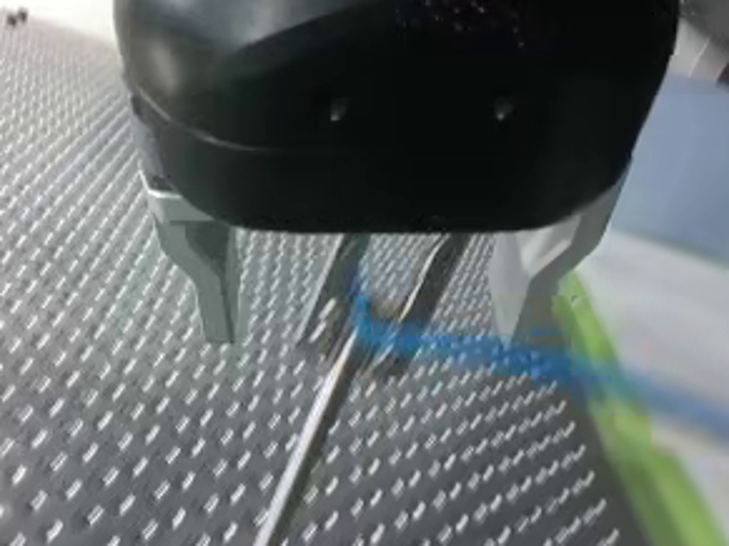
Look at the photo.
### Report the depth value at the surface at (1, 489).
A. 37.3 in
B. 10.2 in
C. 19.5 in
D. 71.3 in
B. 10.2 in

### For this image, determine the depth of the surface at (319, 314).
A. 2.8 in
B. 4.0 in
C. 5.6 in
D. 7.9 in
D. 7.9 in

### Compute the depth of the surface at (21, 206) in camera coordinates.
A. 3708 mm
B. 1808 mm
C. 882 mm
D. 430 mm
D. 430 mm

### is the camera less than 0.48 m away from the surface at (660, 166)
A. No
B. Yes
A. No

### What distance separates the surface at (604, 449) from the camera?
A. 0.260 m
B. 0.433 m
B. 0.433 m

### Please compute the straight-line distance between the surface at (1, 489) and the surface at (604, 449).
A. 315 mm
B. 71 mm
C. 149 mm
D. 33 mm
A. 315 mm

